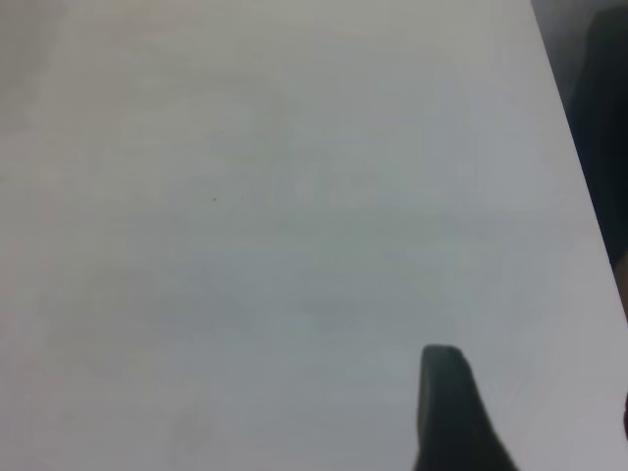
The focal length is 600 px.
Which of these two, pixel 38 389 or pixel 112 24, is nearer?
pixel 38 389

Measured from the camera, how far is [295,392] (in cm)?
43.8

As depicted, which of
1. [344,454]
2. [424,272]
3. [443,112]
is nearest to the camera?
[344,454]

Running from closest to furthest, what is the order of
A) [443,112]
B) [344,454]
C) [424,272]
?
[344,454], [424,272], [443,112]

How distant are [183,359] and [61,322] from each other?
3.98 inches

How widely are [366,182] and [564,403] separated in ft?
0.775

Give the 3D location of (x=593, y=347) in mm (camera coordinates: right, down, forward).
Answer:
(215, 81, 455)

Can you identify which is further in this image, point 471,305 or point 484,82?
point 484,82

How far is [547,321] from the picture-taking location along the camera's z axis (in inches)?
18.33

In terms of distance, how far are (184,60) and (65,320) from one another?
0.936ft

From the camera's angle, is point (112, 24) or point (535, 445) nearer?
point (535, 445)

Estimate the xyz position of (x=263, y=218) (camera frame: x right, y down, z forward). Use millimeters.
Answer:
(-39, -19, 511)

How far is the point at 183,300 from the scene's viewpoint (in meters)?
0.473

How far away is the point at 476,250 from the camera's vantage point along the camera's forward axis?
497 mm

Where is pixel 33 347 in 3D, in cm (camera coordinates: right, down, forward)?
(-20.6, 8.1, 45.3)

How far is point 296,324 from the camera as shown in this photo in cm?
46.4

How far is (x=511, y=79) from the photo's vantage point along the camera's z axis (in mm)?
592

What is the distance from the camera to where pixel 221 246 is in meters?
0.497

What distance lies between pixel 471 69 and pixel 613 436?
359 millimetres

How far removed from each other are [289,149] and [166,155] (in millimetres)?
112

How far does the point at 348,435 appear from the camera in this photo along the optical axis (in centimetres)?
42.4

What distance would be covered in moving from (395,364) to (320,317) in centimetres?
6.8

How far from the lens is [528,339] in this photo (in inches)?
18.07
